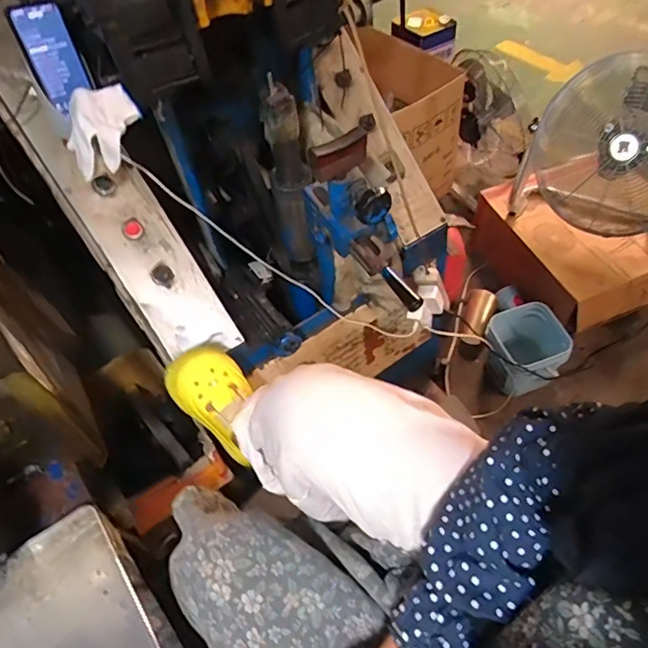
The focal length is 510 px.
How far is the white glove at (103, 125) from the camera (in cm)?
71.9
